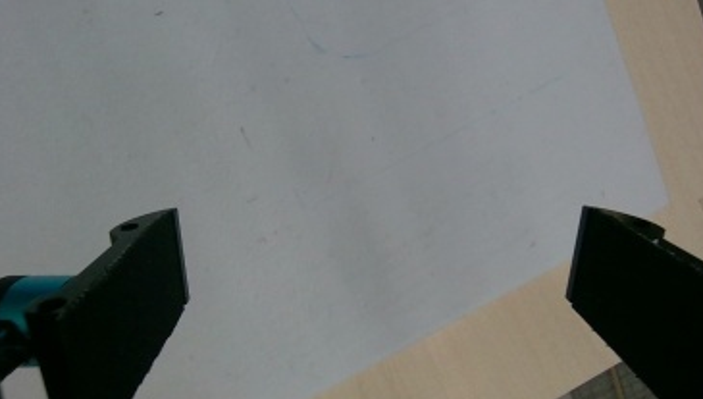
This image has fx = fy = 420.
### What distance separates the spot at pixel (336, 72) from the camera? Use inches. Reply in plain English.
The spot at pixel (336, 72) has a depth from the camera of 10.7 in.

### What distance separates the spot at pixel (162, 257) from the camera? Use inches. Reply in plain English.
The spot at pixel (162, 257) has a depth from the camera of 3.5 in.

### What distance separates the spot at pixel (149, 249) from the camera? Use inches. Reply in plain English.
The spot at pixel (149, 249) has a depth from the camera of 3.3 in.

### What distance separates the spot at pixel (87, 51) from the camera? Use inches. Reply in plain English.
The spot at pixel (87, 51) has a depth from the camera of 9.5 in.

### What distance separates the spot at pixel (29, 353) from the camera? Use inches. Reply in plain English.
The spot at pixel (29, 353) has a depth from the camera of 2.3 in.

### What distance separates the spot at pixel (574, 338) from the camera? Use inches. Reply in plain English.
The spot at pixel (574, 338) has a depth from the camera of 13.7 in.

